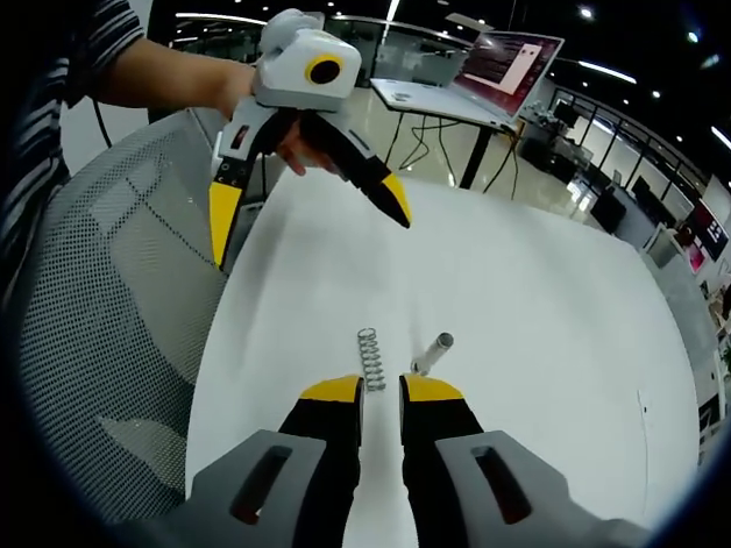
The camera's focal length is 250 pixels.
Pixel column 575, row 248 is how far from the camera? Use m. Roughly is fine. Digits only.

0.39

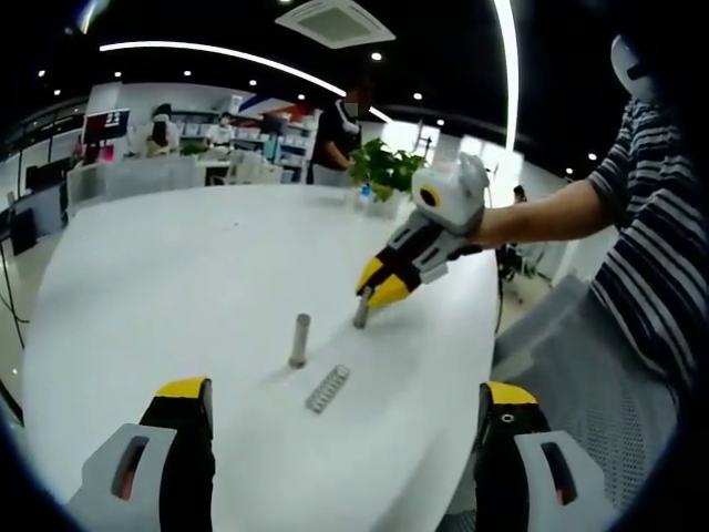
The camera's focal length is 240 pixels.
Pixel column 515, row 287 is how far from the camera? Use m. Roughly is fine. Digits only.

2.96

